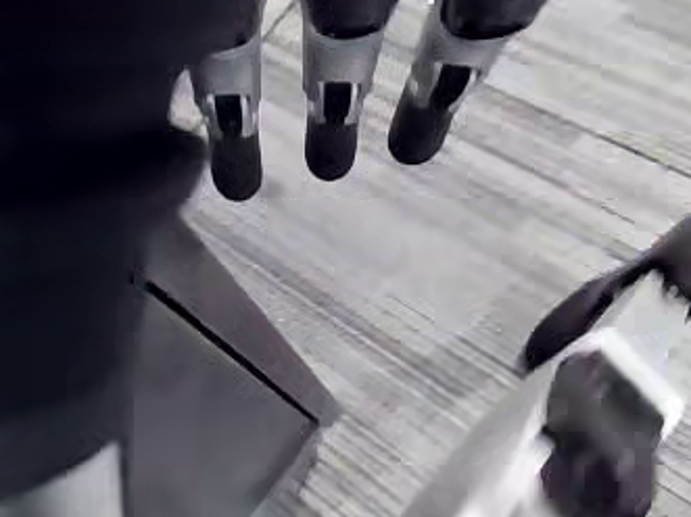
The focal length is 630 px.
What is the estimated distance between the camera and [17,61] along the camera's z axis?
4.7 cm

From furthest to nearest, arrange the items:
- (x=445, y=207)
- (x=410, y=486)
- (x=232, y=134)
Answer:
1. (x=445, y=207)
2. (x=410, y=486)
3. (x=232, y=134)

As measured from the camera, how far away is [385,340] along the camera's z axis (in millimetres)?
645

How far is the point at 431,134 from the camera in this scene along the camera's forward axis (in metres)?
0.183

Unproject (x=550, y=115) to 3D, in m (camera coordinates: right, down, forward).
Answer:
(0.205, -0.144, 0.713)

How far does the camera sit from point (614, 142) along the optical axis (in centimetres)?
69.1

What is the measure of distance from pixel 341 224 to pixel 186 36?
64.4 centimetres

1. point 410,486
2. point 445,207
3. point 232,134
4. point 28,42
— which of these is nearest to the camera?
point 28,42

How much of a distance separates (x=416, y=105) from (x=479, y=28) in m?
0.039

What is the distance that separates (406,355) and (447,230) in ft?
0.454

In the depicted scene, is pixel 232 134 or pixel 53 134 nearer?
pixel 53 134

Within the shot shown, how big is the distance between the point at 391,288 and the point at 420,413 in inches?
5.17

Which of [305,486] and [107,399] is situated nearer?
[107,399]

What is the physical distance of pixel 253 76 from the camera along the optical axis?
0.143 metres

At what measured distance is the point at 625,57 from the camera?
0.726 m

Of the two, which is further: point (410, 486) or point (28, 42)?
point (410, 486)

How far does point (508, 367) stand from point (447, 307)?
8.1 centimetres

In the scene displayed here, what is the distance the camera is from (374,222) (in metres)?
0.697

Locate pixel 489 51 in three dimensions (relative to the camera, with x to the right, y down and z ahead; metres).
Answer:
(0.031, -0.045, 0.153)

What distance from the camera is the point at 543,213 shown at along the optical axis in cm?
67.2

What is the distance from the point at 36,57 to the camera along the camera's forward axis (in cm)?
4.7

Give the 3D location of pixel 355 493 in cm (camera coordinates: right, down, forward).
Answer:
(1.0, 22.3, 59.3)

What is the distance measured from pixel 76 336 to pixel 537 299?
62.4cm
